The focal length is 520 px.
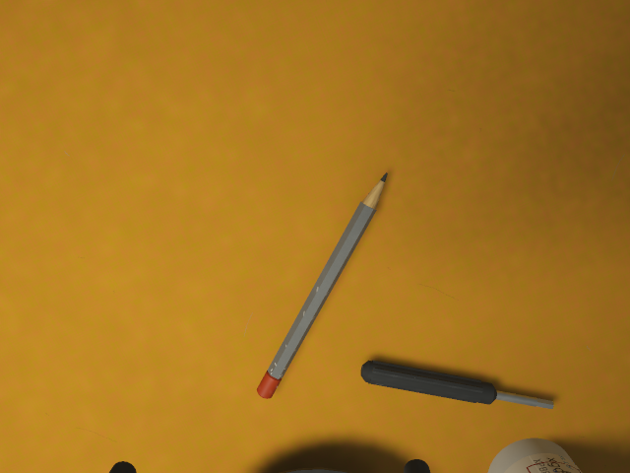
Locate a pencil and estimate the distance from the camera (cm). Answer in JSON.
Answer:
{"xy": [321, 291], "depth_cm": 28.3}

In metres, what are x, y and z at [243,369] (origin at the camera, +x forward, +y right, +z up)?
(0.303, -0.042, -0.078)

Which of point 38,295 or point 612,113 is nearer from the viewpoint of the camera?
point 612,113

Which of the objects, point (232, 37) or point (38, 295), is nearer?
point (232, 37)

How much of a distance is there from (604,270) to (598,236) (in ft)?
0.07

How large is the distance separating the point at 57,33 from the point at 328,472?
10.70 inches

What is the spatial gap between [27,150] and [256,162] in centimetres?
12.3

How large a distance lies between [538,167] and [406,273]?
0.09m

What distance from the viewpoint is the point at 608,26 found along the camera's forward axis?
263 millimetres

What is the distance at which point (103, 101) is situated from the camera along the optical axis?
27.1 cm

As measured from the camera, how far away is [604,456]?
31.5 cm

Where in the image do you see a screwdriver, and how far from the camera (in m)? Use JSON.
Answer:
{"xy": [441, 384], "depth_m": 0.291}

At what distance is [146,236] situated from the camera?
28.6 cm

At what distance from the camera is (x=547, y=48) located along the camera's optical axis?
26.6 cm

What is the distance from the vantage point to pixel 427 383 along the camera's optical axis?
29.1 centimetres

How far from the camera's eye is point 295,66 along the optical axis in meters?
0.27

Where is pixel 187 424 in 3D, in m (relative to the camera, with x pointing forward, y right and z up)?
(0.310, -0.077, -0.113)

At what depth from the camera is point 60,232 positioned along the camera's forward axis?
0.937 feet
